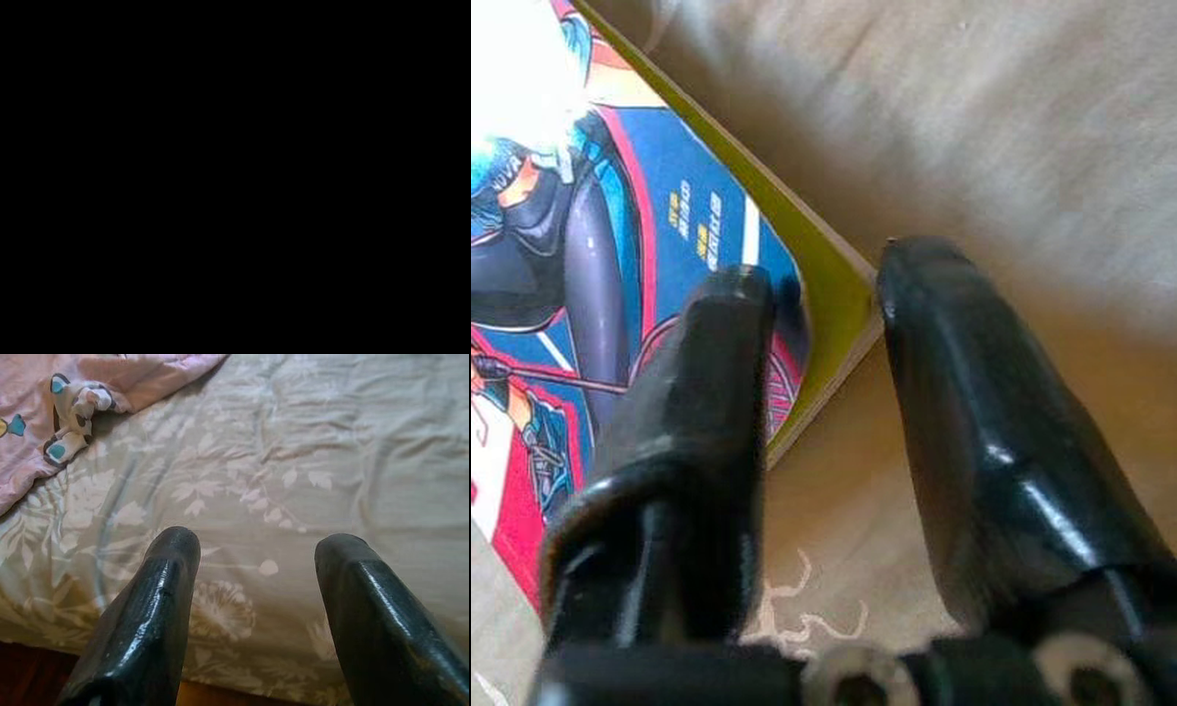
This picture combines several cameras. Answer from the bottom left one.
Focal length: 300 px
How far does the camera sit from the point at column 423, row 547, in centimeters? 31.8 centimeters
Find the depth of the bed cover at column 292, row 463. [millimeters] 419 millimeters
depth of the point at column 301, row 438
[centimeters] 44.6 centimeters
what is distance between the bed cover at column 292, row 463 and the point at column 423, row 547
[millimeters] 197 millimeters
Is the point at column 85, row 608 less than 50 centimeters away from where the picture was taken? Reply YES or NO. YES
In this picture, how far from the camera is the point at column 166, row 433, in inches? 19.7 inches
